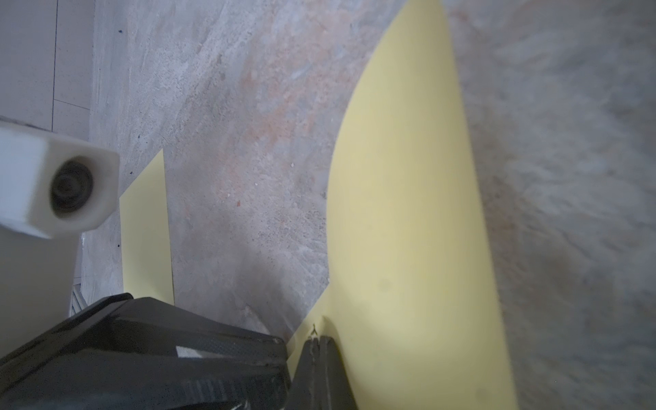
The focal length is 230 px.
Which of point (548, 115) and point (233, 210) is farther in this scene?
point (233, 210)

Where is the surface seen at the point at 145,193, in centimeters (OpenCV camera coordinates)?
(-18.2, -2.4, 24.3)

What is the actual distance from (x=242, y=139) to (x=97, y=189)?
0.239ft

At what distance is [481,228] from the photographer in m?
0.070

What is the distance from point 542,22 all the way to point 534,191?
0.042m

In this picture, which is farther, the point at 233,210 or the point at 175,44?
the point at 175,44

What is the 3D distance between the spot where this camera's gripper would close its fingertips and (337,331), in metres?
0.010

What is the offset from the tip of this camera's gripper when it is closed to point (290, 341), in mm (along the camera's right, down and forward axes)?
(-14, 7, 19)

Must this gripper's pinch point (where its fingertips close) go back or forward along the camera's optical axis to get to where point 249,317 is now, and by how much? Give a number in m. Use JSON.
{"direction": "forward", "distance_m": 0.039}

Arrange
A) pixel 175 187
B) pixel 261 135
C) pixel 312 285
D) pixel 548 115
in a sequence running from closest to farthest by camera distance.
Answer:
pixel 548 115
pixel 312 285
pixel 261 135
pixel 175 187

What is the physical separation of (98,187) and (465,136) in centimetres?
14.2

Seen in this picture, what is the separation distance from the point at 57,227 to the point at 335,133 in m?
0.113

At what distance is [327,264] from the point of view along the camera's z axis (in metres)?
0.102

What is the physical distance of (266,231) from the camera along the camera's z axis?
12.6 cm

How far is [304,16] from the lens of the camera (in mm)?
113

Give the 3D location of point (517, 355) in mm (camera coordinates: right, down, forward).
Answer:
(55, 35, 63)

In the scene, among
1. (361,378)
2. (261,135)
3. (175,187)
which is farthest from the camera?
(175,187)

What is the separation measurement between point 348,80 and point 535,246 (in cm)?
8.4

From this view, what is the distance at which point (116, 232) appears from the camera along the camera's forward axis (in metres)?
0.308

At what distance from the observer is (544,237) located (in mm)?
60

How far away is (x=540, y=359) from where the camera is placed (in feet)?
0.197

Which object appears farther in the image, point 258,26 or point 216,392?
point 258,26

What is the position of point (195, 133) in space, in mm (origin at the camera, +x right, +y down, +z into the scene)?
(-95, -60, 178)

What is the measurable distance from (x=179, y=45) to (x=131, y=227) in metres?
0.191

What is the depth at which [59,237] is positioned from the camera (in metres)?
0.090

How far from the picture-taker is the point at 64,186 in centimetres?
8.8

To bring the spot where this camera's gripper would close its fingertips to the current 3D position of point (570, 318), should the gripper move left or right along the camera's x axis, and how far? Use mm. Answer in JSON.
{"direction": "right", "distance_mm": 62}
